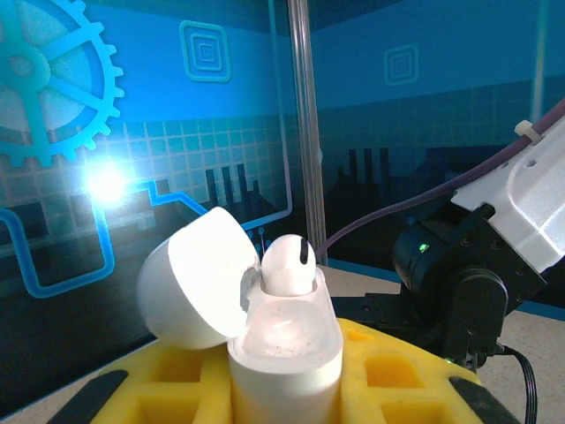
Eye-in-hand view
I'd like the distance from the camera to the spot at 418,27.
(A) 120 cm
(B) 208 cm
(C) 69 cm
C
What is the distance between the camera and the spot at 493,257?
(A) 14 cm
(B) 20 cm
B
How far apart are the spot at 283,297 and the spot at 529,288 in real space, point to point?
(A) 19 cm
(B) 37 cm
A
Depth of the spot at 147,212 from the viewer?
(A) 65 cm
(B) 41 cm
A
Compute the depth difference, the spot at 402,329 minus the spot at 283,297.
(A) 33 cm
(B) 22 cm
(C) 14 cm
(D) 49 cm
C
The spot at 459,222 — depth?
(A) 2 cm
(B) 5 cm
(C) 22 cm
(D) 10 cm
C
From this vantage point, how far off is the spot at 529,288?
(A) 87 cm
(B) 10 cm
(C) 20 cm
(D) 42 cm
C
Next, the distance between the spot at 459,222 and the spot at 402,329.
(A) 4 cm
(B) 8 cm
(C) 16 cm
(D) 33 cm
B
